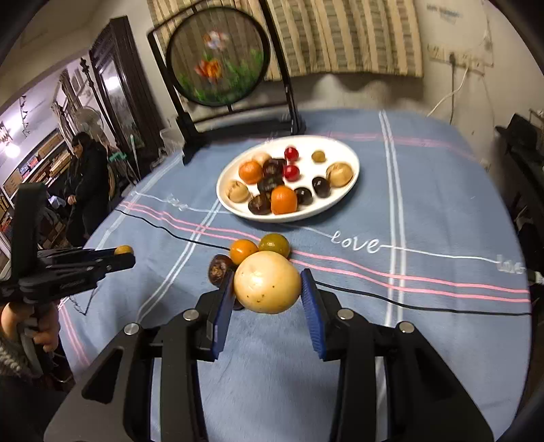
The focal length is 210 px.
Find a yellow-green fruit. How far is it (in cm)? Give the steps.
Location: (276, 243)
Endpoints: (260, 240), (290, 247)
Size in pixels = √((290 − 260)² + (247 − 240)²) = 31 px
Real size ≈ 3.8 cm
Distance = focal length × real size ÷ size in pixels = 210 × 3.8 ÷ 31 = 25.7 cm
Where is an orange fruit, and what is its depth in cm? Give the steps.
Location: (284, 197)
Endpoints: (283, 185), (284, 213)
Size in pixels = √((284 − 283)² + (213 − 185)²) = 28 px
Real size ≈ 3.9 cm
Distance = focal length × real size ÷ size in pixels = 210 × 3.9 ÷ 28 = 29.2 cm
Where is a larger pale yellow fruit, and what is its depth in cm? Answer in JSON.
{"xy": [267, 281], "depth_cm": 11.2}
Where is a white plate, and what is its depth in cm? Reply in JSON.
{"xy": [306, 145], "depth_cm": 42.5}
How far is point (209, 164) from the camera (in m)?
0.521
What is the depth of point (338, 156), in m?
0.370
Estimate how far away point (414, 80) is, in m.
0.648
